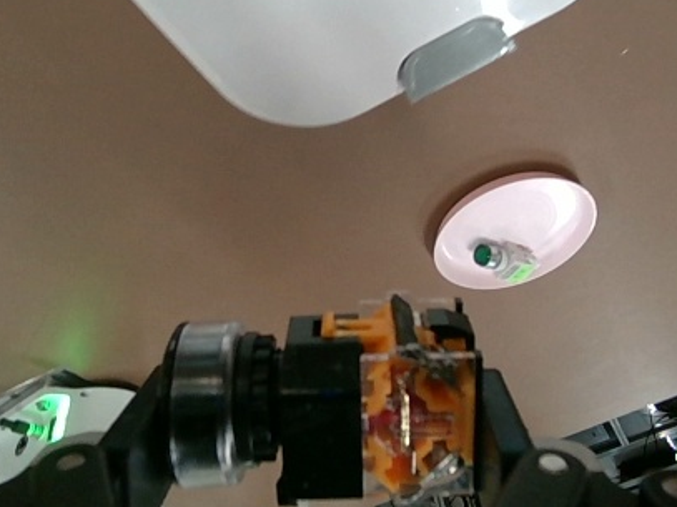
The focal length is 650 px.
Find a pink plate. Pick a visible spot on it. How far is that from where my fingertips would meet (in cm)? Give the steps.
Where the fingertips would meet: pixel (327, 415), depth ≈ 16.4 cm
Pink plate: pixel (541, 213), depth ≈ 70.2 cm
Forward = object depth − fingertip depth = 70.2 − 16.4 = 53.8 cm
Right of the fingertips ≈ 20.0 cm
Down from the fingertips ≈ -1.7 cm
Total distance = √(forward² + right² + down²) = √(53.8² + 20.0² + (-1.7)²) = 57.4 cm
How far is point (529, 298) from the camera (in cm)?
83.9
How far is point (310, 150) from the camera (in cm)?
58.6
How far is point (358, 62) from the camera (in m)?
0.340
